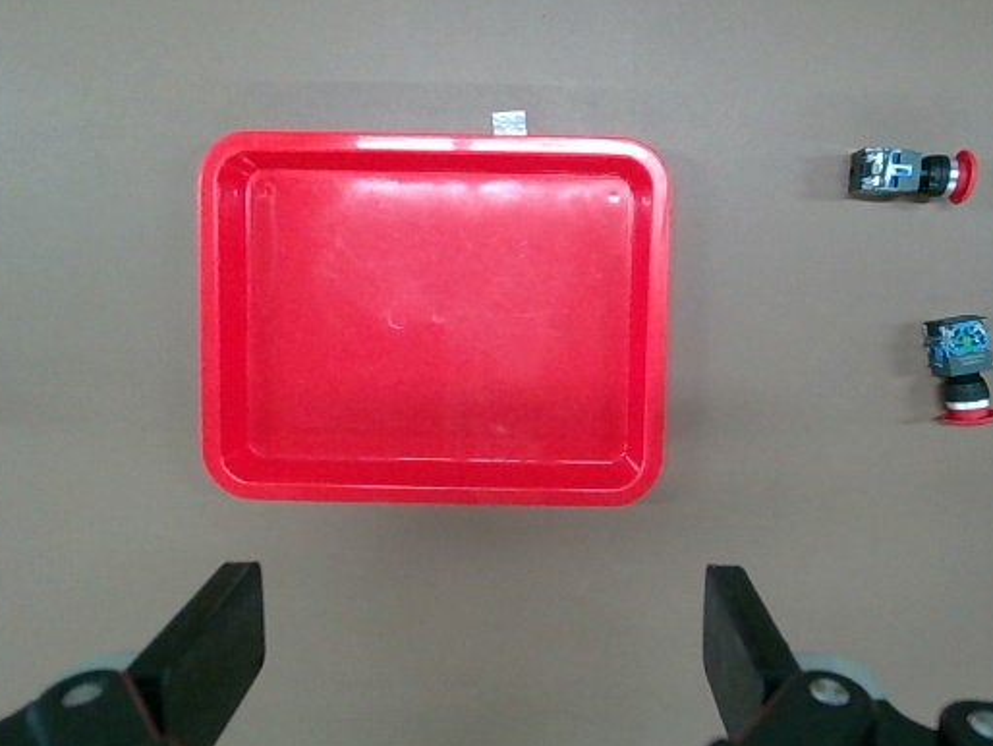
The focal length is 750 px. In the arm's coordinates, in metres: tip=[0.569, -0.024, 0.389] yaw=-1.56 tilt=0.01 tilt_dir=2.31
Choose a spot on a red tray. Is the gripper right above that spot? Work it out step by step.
Red tray: at (435, 310)
Spot straight below the gripper: (524, 331)
Gap right in the image ≈ -0.065 m
Gap up in the image ≈ 0.017 m
Image right, in the arm's axes = (cos(yaw), sin(yaw)) = (cos(-1.56), sin(-1.56)) = (0.011, -1.000)
Image up, in the arm's axes = (-sin(yaw), cos(yaw)) = (1.000, 0.011)
Move = gap right × image right + gap up × image up = -0.065 × (0.011, -1.000) + 0.017 × (1.000, 0.011) = (0.016, 0.065) m
New position = tip + move = (0.569, -0.024) + (0.016, 0.065) = (0.585, 0.041) m
Length of the move = √(0.016² + 0.065²) = 0.067 m
Lined up (within 0.02 m)? 0.067 ≥ 0.02, so no
